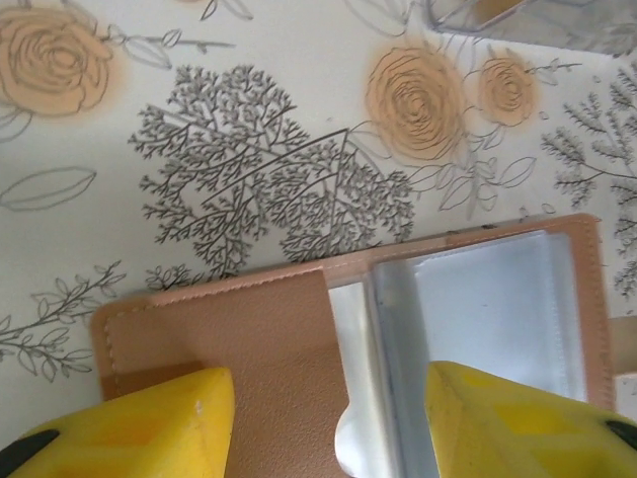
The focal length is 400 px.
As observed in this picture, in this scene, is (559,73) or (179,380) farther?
(559,73)

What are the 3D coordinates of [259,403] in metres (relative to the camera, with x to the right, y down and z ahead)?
(-0.016, 0.044, 0.105)

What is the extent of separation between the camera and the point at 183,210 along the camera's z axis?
106 millimetres

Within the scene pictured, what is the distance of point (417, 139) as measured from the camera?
0.13 metres

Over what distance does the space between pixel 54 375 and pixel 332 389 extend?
0.232ft

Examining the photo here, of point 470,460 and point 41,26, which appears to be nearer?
point 470,460

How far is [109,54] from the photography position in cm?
10.0

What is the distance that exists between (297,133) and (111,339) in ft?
0.24

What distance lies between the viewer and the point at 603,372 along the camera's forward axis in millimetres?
147

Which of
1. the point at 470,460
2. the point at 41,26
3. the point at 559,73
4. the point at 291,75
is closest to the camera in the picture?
the point at 470,460

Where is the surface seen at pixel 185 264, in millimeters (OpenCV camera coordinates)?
(-35, 7, 105)

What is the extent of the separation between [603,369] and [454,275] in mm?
77

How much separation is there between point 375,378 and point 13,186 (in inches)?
4.35

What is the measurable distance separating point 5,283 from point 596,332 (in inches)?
7.41

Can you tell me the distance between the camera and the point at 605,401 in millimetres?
148

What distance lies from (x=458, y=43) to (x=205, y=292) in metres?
0.12

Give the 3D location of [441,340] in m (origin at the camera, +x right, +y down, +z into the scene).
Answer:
(0.039, 0.032, 0.125)

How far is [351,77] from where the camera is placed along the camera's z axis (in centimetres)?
12.4

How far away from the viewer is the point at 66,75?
0.317ft

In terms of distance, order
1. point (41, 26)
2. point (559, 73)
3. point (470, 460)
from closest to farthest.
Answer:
point (470, 460) → point (41, 26) → point (559, 73)

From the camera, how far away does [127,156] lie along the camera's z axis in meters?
0.10

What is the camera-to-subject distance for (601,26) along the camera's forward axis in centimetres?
15.3

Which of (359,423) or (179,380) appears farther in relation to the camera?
(359,423)
